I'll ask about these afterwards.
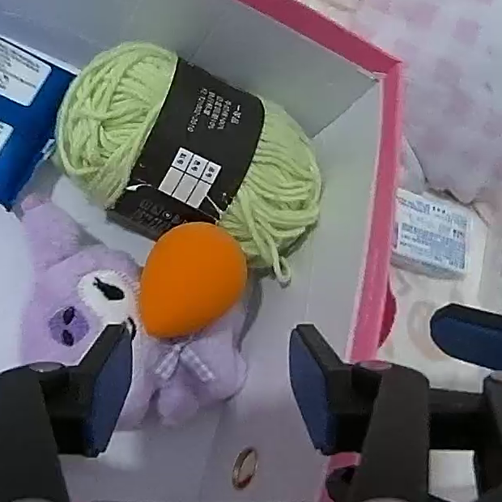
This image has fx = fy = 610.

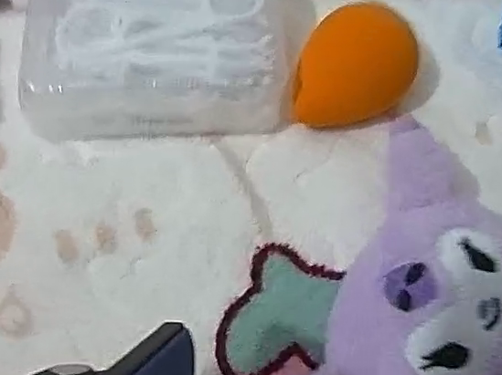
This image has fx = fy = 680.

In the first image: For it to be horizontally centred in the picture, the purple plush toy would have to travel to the right.
